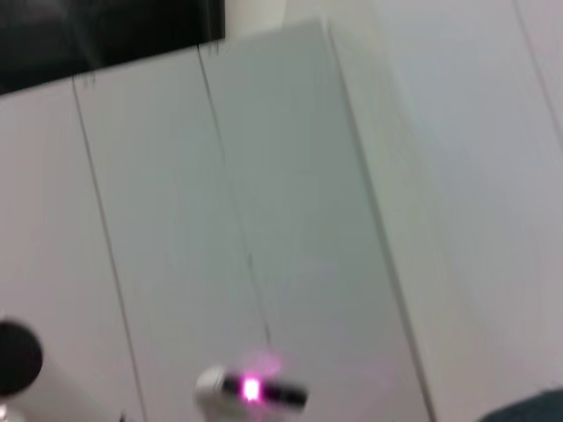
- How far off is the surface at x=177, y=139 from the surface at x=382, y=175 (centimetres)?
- 58.1 cm
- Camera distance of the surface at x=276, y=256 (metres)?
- 1.454 m
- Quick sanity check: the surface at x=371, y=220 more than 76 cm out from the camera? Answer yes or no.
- Yes
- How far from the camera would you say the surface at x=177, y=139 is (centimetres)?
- 149.4 cm
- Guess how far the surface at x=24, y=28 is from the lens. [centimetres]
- 380.4 cm
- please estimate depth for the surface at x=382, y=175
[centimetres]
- 132.4 cm
